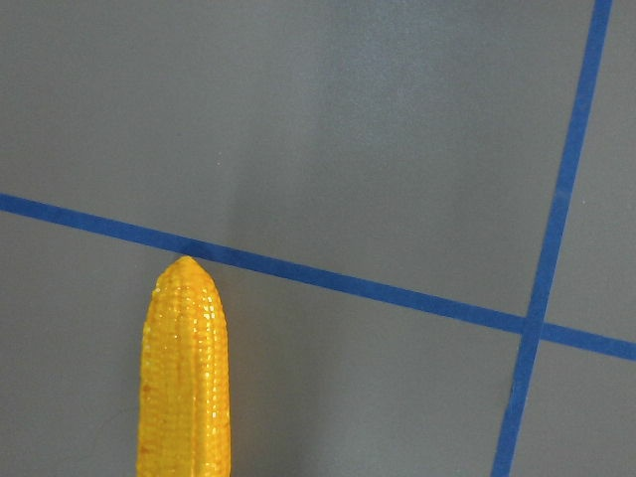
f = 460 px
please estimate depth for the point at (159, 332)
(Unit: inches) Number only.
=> 9.2
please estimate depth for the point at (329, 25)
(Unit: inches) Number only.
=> 10.6
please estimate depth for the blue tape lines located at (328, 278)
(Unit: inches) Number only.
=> 10.5
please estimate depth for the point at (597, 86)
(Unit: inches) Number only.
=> 10.4
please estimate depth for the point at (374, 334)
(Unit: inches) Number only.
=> 10.4
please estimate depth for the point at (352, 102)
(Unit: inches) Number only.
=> 10.6
